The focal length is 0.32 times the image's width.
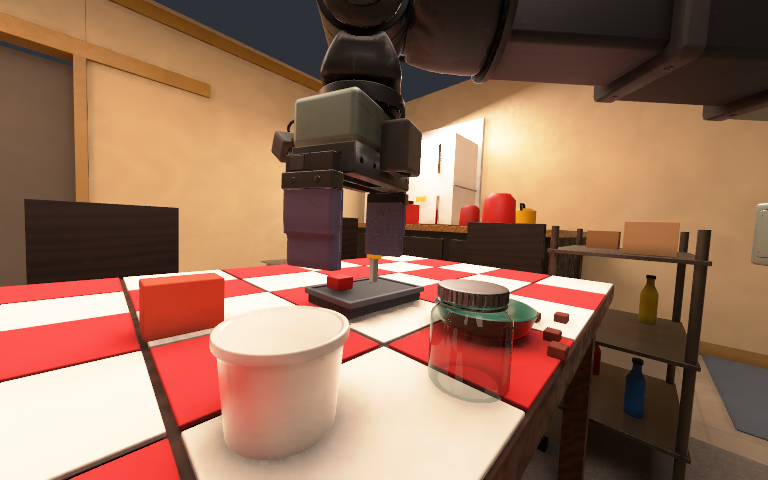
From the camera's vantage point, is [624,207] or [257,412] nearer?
[257,412]

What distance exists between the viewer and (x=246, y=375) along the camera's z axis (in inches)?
7.49

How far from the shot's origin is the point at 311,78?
3579 mm

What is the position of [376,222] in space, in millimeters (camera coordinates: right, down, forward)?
(-7, -17, 270)

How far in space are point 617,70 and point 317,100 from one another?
9.64 inches

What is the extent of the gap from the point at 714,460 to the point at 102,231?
2783 millimetres

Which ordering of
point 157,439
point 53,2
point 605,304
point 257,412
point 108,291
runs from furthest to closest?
point 53,2
point 605,304
point 108,291
point 157,439
point 257,412

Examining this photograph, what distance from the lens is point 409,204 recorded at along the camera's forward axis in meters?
2.864

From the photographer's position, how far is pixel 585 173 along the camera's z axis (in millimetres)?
2678

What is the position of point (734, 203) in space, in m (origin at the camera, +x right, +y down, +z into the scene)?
(2.639, -0.275, 2.051)

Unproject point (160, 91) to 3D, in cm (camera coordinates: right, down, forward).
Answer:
(-205.4, -136.4, 250.3)

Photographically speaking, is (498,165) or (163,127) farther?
(498,165)

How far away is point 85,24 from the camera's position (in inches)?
84.78

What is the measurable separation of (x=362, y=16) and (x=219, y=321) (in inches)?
18.07

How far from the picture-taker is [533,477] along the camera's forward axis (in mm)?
1020

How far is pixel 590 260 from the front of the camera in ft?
8.720

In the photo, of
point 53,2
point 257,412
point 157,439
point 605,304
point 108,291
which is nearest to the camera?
point 257,412

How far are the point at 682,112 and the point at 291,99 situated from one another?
12.633ft

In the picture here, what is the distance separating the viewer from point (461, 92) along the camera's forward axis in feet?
11.750

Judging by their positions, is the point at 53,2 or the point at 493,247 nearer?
the point at 493,247

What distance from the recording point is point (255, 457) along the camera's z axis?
0.198 meters

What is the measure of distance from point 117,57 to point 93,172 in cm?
98.1

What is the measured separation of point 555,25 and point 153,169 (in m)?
3.258
